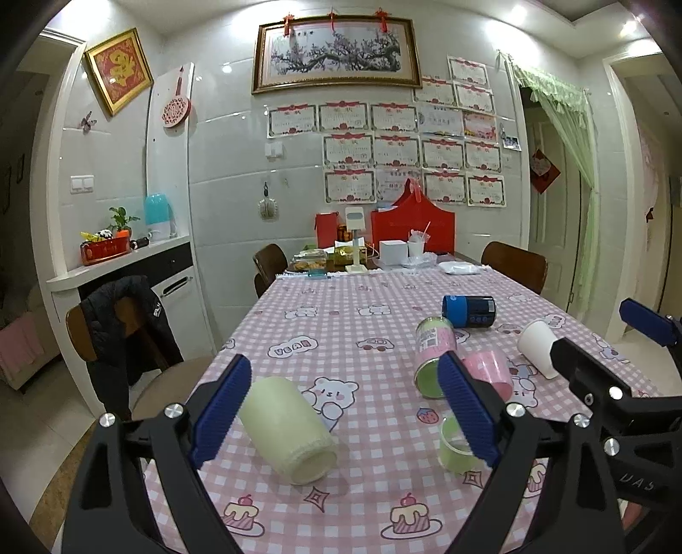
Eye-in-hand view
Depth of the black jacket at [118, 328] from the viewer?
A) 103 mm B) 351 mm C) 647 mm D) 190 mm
C) 647 mm
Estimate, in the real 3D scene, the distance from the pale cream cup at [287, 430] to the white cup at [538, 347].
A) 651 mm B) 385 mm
B) 385 mm
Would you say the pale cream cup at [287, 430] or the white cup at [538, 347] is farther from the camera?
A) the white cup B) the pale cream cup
A) the white cup
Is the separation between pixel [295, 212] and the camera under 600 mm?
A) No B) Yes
A) No
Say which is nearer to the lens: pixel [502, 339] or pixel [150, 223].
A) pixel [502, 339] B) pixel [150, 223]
A) pixel [502, 339]
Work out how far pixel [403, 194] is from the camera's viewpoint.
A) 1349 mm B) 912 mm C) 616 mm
A) 1349 mm
